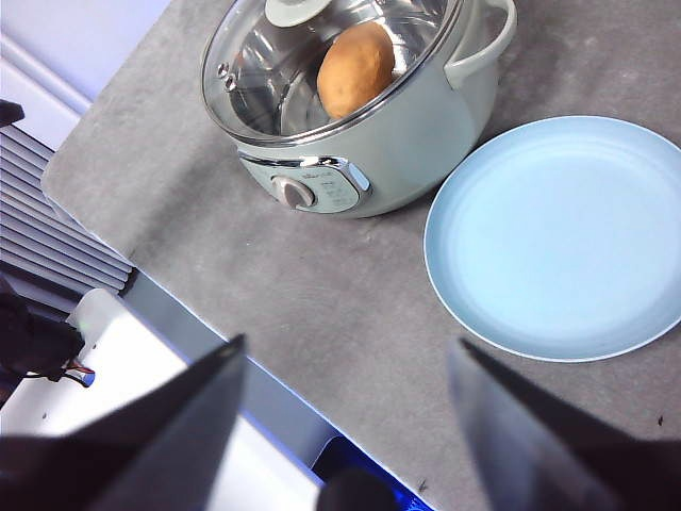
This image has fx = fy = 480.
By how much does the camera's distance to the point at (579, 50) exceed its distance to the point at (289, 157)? Approximately 7.3 centimetres
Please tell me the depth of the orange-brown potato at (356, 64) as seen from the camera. Approximately 41.4 centimetres
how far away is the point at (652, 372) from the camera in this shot Approximately 31.6 centimetres
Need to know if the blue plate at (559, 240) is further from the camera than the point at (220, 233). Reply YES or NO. NO
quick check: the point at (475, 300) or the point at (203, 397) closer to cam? The point at (203, 397)
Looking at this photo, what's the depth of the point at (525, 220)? Approximately 39.2 centimetres
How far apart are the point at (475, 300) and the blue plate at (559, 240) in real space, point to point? Approximately 8.0 centimetres
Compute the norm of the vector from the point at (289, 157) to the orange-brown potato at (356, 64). Approximately 11.3 centimetres
